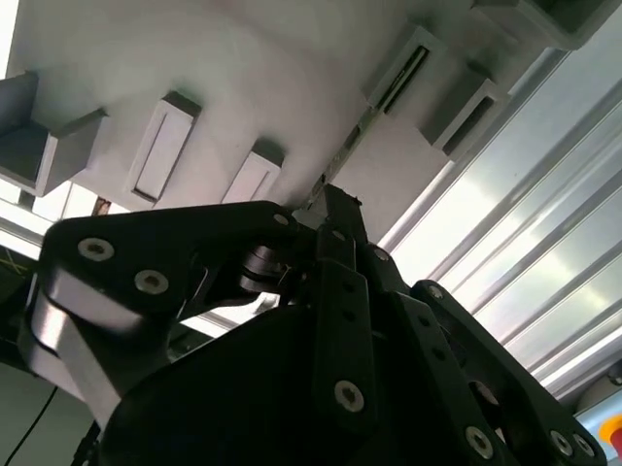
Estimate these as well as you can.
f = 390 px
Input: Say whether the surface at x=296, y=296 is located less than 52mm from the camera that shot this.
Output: nope
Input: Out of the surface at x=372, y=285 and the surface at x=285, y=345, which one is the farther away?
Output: the surface at x=372, y=285
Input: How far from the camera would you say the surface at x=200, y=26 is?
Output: 169mm
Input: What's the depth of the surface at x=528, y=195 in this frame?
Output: 217mm
